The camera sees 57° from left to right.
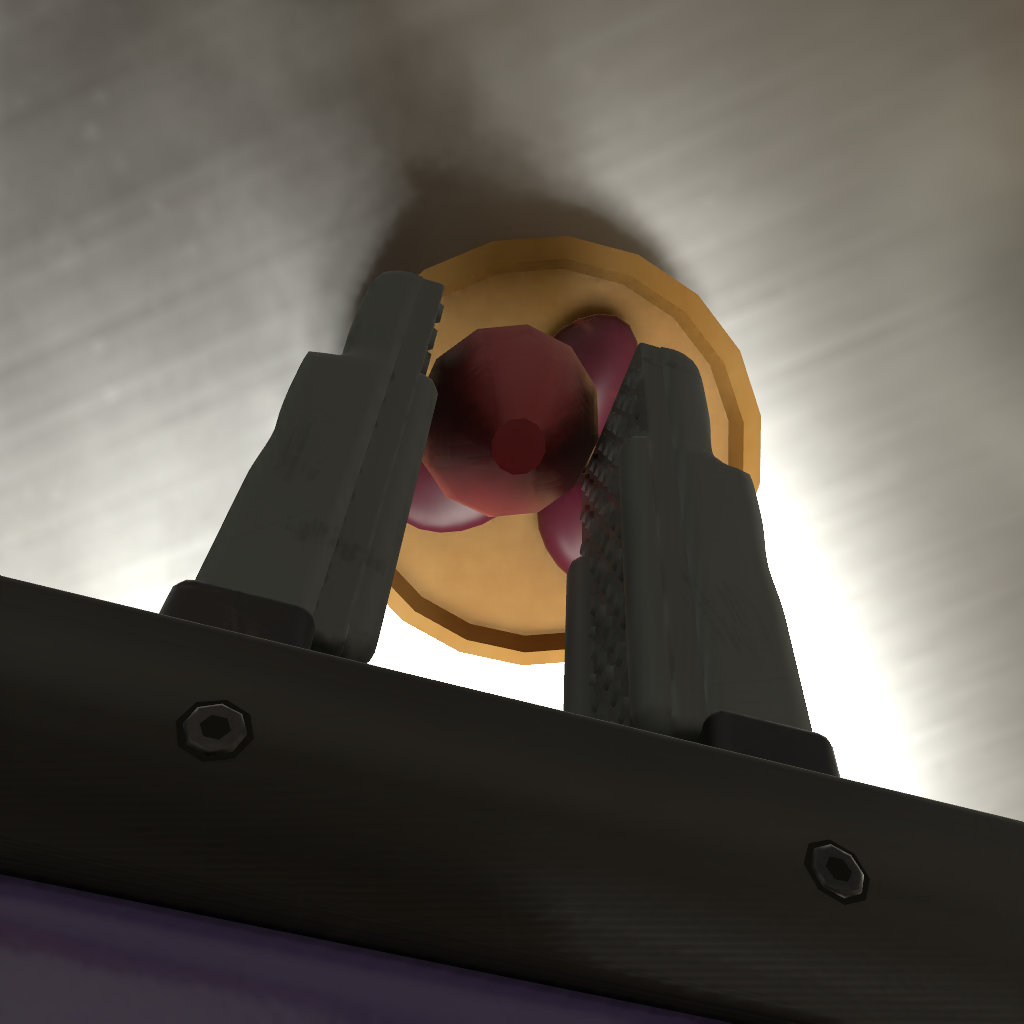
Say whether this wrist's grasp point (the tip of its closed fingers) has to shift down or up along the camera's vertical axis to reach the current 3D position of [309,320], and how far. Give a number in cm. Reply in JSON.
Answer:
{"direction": "up", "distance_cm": 2.0}

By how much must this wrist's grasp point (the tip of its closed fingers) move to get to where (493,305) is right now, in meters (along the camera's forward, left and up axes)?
(0.028, 0.005, 0.019)

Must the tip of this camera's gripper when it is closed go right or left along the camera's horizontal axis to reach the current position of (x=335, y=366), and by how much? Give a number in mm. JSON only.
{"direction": "left", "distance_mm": 22}

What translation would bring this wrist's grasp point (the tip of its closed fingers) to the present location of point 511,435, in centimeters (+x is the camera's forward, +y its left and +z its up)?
(-2.2, 0.1, -1.0)

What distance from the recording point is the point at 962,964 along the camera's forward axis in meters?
0.06

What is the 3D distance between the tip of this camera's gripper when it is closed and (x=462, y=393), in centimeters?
1.8

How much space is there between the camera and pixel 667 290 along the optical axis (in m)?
0.18

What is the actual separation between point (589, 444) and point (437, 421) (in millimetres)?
23

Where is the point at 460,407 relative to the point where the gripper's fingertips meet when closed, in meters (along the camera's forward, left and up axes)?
(-0.016, 0.008, -0.005)

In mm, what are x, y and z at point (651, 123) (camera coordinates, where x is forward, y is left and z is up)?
(189, -28, 77)

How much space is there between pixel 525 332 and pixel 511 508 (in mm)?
28

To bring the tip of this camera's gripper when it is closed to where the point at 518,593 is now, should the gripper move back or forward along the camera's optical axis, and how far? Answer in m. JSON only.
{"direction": "forward", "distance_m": 0.046}

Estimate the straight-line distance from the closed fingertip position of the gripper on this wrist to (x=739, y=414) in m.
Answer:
0.05

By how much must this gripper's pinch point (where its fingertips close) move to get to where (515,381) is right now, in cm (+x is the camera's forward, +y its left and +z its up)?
(-1.7, 0.0, -0.1)

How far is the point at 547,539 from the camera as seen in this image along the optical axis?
0.622 feet

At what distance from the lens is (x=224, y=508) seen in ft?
0.69

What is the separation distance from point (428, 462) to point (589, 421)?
1.03 inches

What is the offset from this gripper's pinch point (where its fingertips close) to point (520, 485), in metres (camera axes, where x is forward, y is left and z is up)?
(-0.017, 0.000, -0.016)

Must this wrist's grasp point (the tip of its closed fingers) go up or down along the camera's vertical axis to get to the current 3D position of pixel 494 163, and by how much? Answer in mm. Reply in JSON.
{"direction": "up", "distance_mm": 50}

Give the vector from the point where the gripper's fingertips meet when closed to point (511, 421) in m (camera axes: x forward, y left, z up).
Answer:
(-0.022, 0.001, -0.008)
